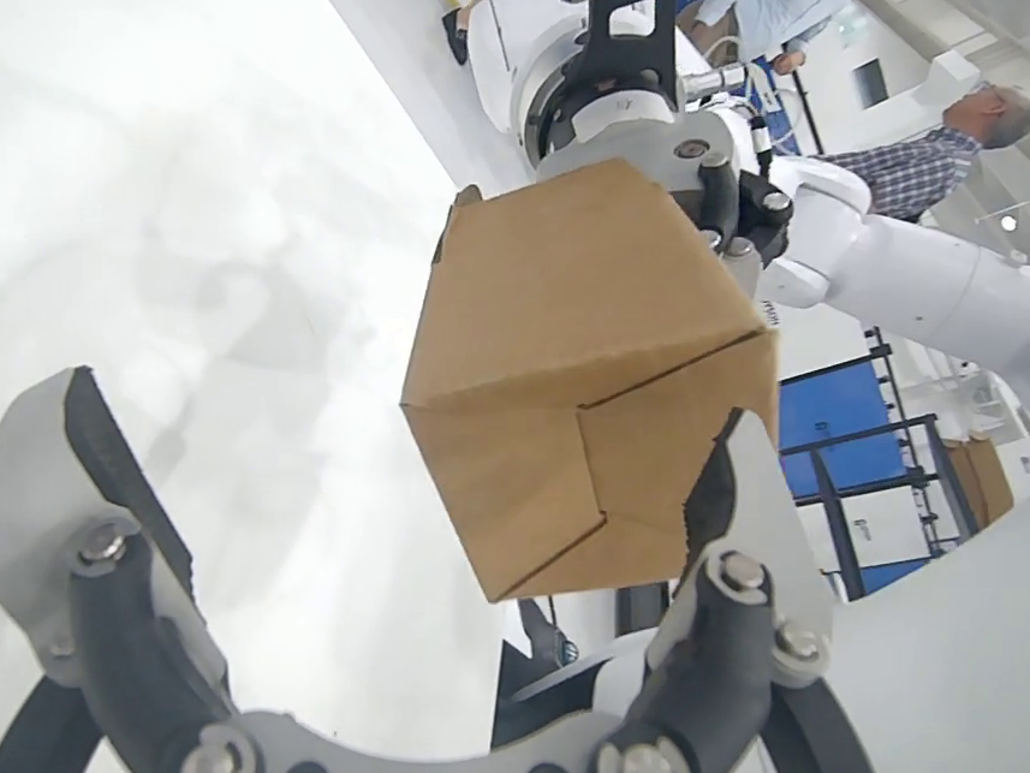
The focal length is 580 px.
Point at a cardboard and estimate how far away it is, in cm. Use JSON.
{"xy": [583, 356], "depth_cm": 12.3}
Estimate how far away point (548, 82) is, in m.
0.250
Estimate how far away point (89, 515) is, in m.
0.079
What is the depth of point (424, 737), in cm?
38.9
